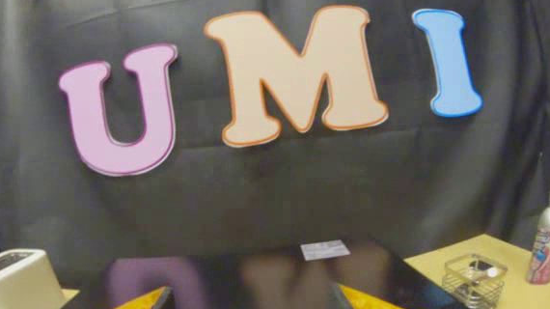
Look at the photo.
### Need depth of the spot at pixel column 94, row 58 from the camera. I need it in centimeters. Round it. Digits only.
63

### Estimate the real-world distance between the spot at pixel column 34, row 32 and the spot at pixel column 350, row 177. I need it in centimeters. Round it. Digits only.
94

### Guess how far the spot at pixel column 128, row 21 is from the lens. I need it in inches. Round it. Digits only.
25

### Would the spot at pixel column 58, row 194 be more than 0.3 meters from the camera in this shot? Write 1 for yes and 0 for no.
1

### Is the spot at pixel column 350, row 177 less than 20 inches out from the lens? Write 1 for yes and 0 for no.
0

